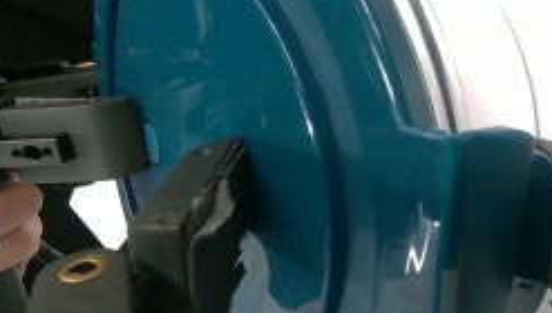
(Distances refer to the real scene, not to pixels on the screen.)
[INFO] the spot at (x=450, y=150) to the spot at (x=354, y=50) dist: 0.022 m
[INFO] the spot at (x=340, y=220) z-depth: 0.086 m
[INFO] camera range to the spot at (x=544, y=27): 0.152 m
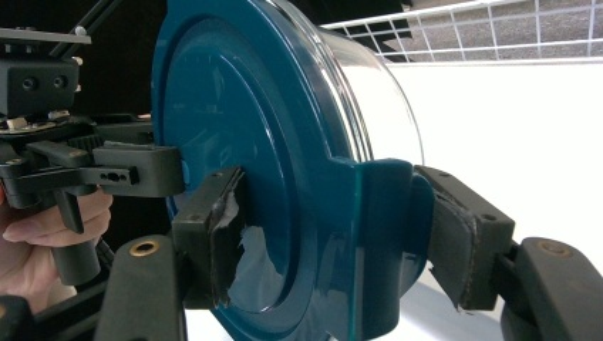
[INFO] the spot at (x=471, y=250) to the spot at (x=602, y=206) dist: 0.321 m
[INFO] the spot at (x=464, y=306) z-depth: 0.070 m
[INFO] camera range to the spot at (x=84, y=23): 0.865 m
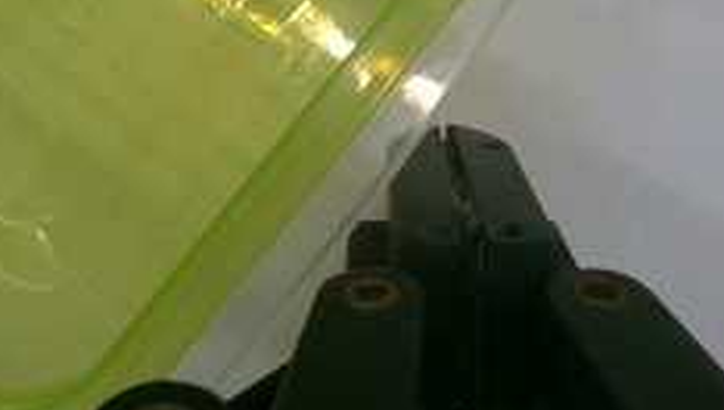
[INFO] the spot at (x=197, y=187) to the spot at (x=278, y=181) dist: 0.017 m
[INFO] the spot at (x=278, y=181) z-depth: 0.129 m
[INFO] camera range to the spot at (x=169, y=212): 0.134 m
